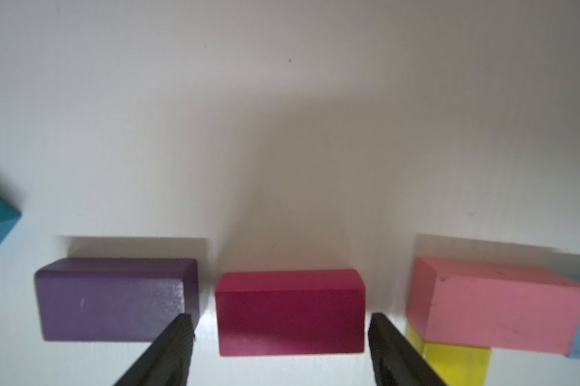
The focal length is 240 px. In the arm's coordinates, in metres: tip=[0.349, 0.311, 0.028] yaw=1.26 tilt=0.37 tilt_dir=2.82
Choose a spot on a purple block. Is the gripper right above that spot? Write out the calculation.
Purple block: at (114, 302)
Spot straight below the gripper: (276, 333)
Offset right in the picture: about -0.065 m
Offset up in the picture: about 0.010 m
Picture right, in the arm's axes = (cos(yaw), sin(yaw)) = (cos(1.26), sin(1.26)) = (0.306, 0.952)
Picture up, in the arm's axes = (-sin(yaw), cos(yaw)) = (-0.952, 0.306)
Move = offset right * picture right + offset up * picture up = -0.065 * (0.306, 0.952) + 0.010 * (-0.952, 0.306) = (-0.029, -0.059) m
Goal = tip + move = (0.349, 0.311) + (-0.029, -0.059) = (0.320, 0.252) m
Distance to move = sqrt((-0.029)^2 + (-0.059)^2) = 0.066 m
Lined up (within 0.02 m)? 0.066 >= 0.02, so no
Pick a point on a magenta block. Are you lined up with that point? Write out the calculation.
Magenta block: at (290, 299)
Spot straight below the gripper: (276, 333)
Offset right in the picture: about 0.005 m
Offset up in the picture: about 0.013 m
Picture right, in the arm's axes = (cos(yaw), sin(yaw)) = (cos(1.26), sin(1.26)) = (0.306, 0.952)
Picture up, in the arm's axes = (-sin(yaw), cos(yaw)) = (-0.952, 0.306)
Move = offset right * picture right + offset up * picture up = 0.005 * (0.306, 0.952) + 0.013 * (-0.952, 0.306) = (-0.011, 0.009) m
Goal = tip + move = (0.349, 0.311) + (-0.011, 0.009) = (0.338, 0.320) m
Distance to move = sqrt((-0.011)^2 + 0.009^2) = 0.014 m
Lined up (within 0.02 m)? 0.014 < 0.02, so yes
